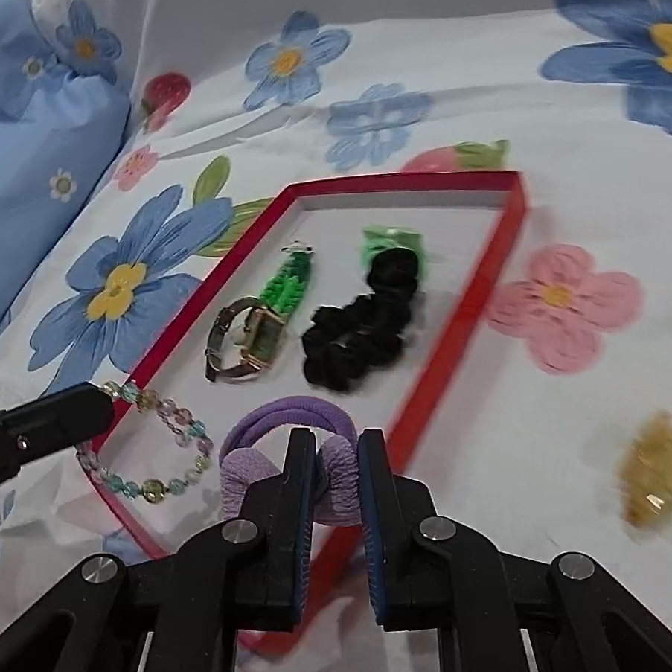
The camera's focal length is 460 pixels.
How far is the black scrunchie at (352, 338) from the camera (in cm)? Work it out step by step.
Real size ≈ 8.5 cm
Edge pixels: (307, 381), (418, 277)
Size in pixels = √((418 − 307)² + (381 − 277)²) = 152 px
Depth = focal length × real size ÷ size in pixels = 460 × 8.5 ÷ 152 = 25.7 cm
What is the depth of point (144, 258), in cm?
45.0
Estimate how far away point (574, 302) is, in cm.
21.2
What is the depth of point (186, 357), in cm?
33.0
